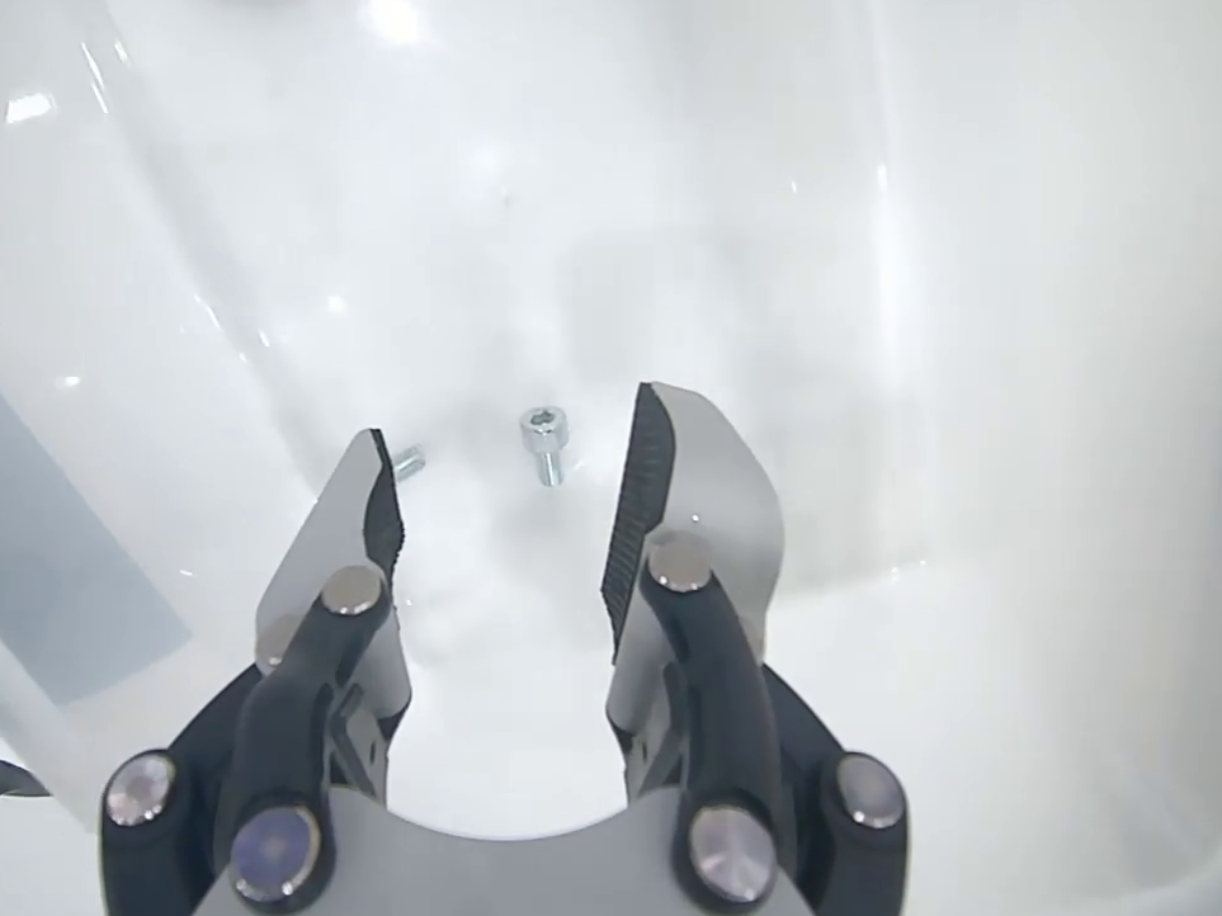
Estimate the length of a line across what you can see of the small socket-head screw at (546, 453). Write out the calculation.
Physical span ≈ 2.4 cm
Edges: (543, 407), (549, 486)
Apparent span = sqrt((549 - 543)^2 + (486 - 407)^2) = 79 px
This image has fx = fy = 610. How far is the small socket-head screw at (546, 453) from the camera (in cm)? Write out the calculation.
Distance = focal length * physical span / apparent span = 610 * 2.4 / 79 = 18.5 cm
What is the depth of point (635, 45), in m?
0.135
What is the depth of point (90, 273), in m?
0.169
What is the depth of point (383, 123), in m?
0.147
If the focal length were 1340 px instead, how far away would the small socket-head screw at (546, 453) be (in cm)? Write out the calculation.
Distance = focal length * physical span / apparent span = 1340 * 2.4 / 79 = 40.7 cm
